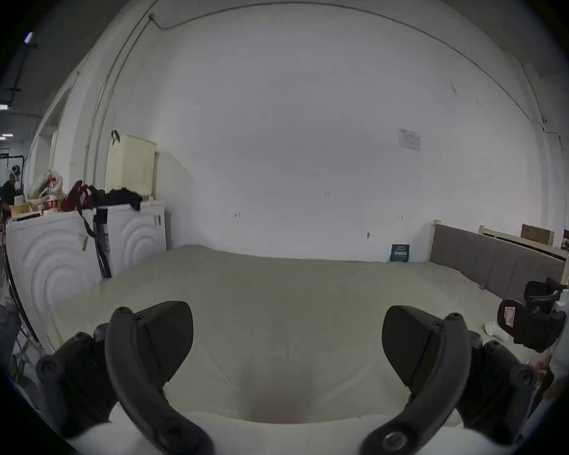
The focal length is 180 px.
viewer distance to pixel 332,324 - 54 centimeters
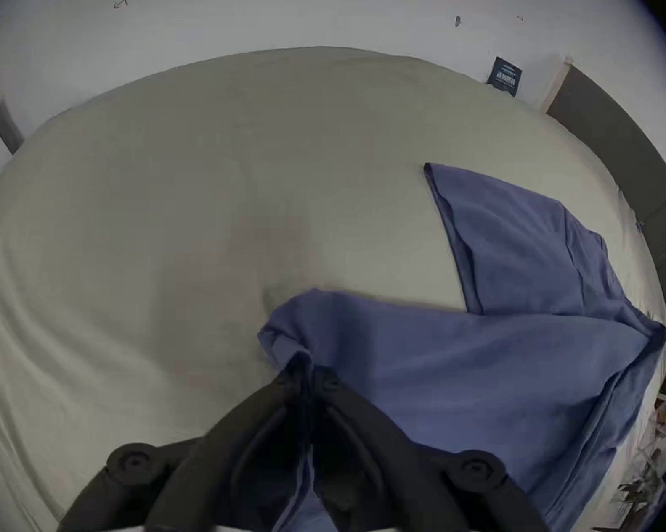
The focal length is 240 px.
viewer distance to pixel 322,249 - 17 centimeters
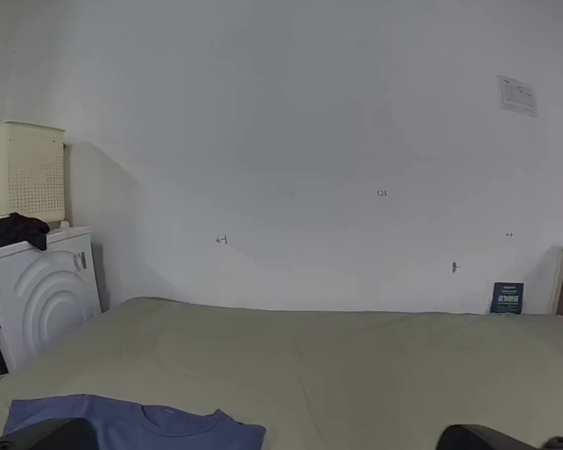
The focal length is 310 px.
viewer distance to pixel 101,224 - 132 centimeters
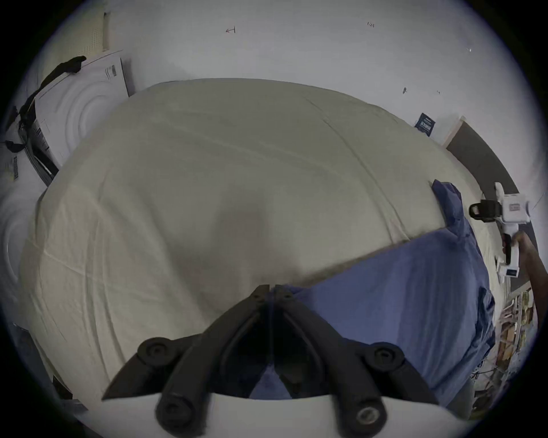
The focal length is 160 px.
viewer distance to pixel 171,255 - 13 centimeters
